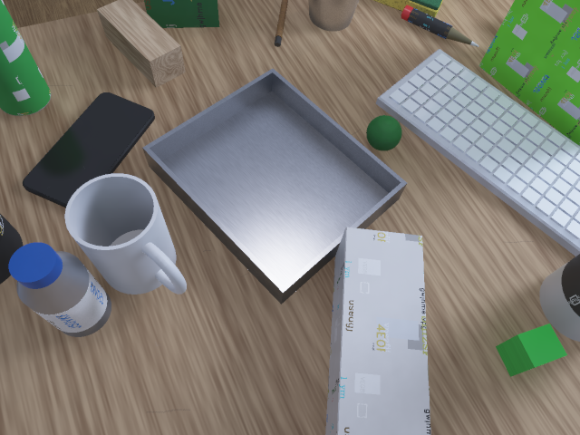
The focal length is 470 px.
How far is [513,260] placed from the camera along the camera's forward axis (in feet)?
1.594

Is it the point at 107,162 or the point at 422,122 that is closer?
the point at 107,162

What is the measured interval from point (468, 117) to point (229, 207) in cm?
30.1

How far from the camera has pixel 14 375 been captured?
40.7cm

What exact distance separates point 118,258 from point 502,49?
508 millimetres

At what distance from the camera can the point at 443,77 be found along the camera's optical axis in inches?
22.94

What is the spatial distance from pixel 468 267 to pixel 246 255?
0.749 ft

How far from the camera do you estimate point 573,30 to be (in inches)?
19.54

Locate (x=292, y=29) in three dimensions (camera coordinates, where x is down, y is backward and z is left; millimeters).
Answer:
(-249, -628, -3)

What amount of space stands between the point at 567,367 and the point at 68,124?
1.863 ft

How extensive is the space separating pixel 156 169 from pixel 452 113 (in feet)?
1.133

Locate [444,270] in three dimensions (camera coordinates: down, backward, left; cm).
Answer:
(5.4, -47.6, -15.8)

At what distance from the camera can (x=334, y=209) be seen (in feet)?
1.634

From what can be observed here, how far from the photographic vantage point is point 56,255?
1.128 ft

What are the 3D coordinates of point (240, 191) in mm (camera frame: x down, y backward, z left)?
(-27, -501, 51)

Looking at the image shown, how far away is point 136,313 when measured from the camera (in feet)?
1.434

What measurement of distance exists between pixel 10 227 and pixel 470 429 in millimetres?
447

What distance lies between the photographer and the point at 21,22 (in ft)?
5.983

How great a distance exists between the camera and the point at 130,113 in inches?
21.00
